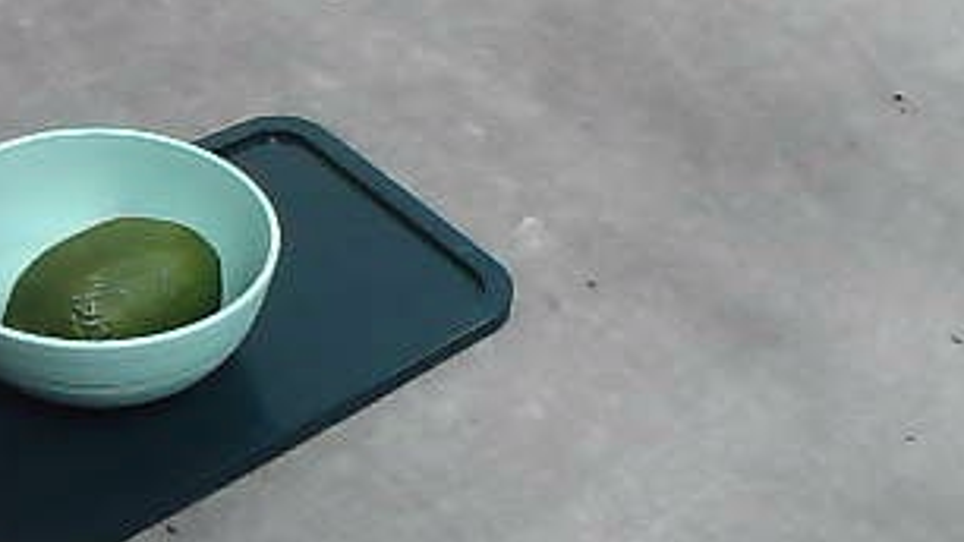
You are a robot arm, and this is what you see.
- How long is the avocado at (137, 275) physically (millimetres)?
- about 69 mm
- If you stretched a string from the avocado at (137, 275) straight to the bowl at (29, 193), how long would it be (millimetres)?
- about 62 mm
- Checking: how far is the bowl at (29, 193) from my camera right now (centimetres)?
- about 54.4 cm
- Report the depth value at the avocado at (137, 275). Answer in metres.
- about 0.521 m
